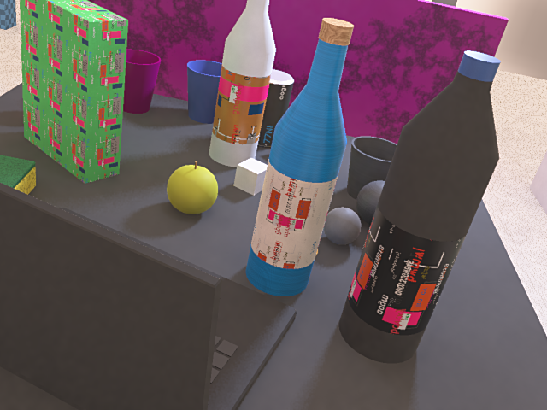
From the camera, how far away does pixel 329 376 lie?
555mm

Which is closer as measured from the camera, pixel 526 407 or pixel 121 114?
pixel 526 407

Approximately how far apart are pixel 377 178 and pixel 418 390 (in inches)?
14.41

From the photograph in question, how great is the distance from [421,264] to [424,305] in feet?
0.174

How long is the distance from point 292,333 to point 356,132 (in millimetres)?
693

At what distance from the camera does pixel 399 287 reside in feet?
1.768

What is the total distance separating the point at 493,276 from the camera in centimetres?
77.0

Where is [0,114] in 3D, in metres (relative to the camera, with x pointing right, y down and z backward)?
(-0.439, -0.146, -0.908)

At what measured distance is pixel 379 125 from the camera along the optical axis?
47.05 inches

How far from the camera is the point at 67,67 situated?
724 mm

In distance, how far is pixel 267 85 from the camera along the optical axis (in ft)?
2.831

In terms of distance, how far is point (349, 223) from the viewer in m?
0.735

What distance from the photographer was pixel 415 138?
48.8cm

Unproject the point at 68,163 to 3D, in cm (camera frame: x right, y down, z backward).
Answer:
(-28.5, -5.8, -78.8)

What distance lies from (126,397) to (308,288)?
0.962ft

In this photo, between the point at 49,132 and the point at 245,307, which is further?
the point at 49,132

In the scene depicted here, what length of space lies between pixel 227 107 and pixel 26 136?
0.307 metres

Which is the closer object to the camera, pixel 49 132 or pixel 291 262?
pixel 291 262

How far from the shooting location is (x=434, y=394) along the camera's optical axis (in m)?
0.562

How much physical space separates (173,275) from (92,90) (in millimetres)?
463

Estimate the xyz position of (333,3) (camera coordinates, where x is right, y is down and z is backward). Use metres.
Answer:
(0.115, -0.385, -1.085)
